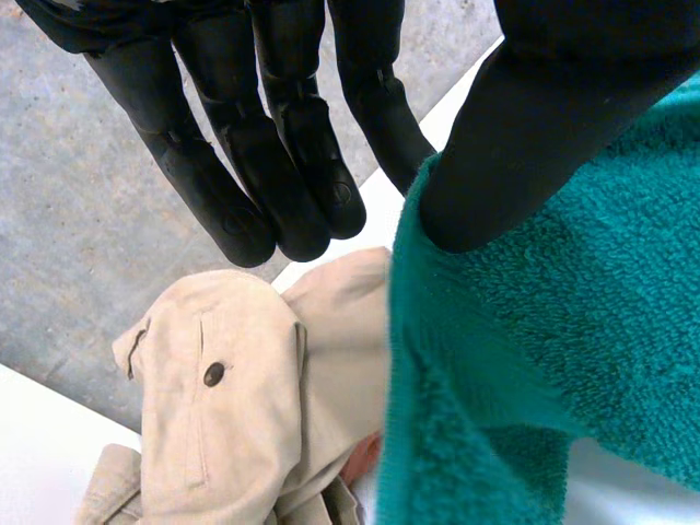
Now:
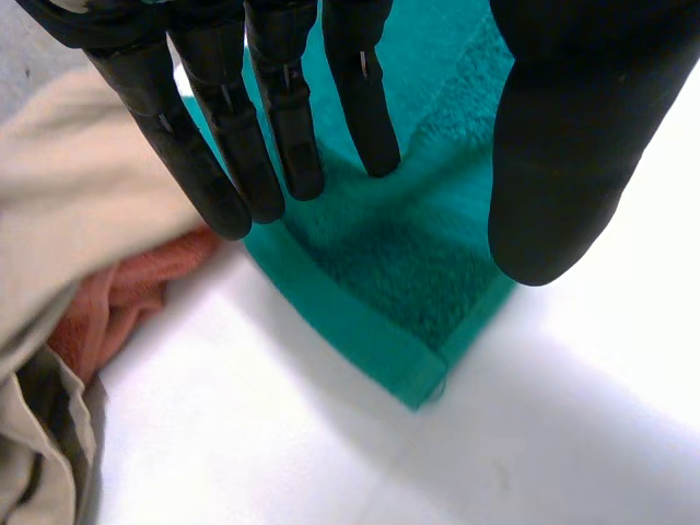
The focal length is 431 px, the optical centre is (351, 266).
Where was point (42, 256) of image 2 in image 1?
[349, 404]
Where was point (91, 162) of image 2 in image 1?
[379, 325]
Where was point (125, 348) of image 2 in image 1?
[376, 468]
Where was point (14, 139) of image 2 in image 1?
[321, 302]
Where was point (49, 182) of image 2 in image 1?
[349, 340]
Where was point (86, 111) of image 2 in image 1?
[372, 280]
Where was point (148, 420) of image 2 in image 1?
out of view
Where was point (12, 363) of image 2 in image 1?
[320, 485]
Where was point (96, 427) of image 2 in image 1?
out of view
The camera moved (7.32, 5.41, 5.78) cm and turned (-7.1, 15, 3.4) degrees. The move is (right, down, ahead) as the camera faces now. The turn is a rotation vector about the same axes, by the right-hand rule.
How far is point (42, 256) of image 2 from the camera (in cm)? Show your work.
Same point in image 1: (349, 404)
Lens distortion: small
Corrected for the turn = (349, 404) rotated by (7.1, -15, -3.4) degrees = (242, 354)
Parallax in x = 242 - 42 = 200 px
Pixels from centre = 242 - 351 = -109 px
Depth = (focal length * move right - pixels from centre * move ahead) / parallax = (431 * 7.32 - (-109) * 5.78) / 200 = (3154.92 - (-630.02)) / 200 = 3784.94 / 200 = 18.9 cm
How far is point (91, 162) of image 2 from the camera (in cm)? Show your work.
Same point in image 1: (379, 325)
Lens distortion: small
Corrected for the turn = (379, 325) rotated by (7.1, -15, -3.4) degrees = (267, 273)
Parallax in x = 267 - 91 = 176 px
Pixels from centre = 267 - 351 = -84 px
Depth = (focal length * move right - pixels from centre * move ahead) / parallax = (431 * 7.32 - (-84) * 5.78) / 176 = (3154.92 - (-485.52)) / 176 = 3640.44 / 176 = 20.7 cm
